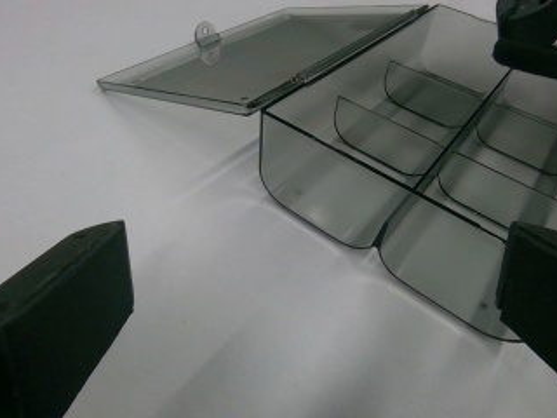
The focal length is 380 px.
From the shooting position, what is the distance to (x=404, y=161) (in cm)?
20.5

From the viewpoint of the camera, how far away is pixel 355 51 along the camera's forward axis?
7.41 inches

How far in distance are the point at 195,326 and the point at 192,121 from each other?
124mm

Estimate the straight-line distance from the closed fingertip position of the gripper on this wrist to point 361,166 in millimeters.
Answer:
32

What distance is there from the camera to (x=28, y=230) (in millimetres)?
156

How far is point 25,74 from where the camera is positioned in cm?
23.3

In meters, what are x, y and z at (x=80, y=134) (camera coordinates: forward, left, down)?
(0.199, 0.104, -0.039)

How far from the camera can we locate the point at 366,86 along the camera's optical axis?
219mm

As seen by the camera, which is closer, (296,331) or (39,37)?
(296,331)

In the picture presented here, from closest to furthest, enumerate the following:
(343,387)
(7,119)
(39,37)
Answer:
1. (343,387)
2. (7,119)
3. (39,37)

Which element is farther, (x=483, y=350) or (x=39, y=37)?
(x=39, y=37)

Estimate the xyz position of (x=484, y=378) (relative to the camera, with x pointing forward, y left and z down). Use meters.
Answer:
(0.131, -0.072, 0.059)

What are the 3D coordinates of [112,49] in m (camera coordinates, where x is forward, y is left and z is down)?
(0.263, 0.116, -0.111)

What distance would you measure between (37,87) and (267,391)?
0.217m

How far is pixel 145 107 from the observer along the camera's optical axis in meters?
0.221

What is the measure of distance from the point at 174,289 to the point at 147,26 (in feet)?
0.769

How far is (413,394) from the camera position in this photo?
0.126 m

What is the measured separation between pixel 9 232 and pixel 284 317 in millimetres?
118

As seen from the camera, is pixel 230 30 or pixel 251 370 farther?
pixel 230 30

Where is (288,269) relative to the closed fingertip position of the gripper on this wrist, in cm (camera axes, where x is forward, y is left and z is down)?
(4.1, 0.6, 1.7)

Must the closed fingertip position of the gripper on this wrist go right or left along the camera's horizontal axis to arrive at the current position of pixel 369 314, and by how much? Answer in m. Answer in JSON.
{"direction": "right", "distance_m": 0.025}

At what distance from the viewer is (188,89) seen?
22.7 cm

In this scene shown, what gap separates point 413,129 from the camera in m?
0.226

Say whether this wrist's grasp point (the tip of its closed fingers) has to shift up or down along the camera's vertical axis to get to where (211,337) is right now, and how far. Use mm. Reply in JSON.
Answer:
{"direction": "down", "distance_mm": 38}

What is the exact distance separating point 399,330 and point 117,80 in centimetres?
21.1

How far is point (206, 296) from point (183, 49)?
0.198 m

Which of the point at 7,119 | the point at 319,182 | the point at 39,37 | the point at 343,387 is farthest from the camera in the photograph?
the point at 39,37
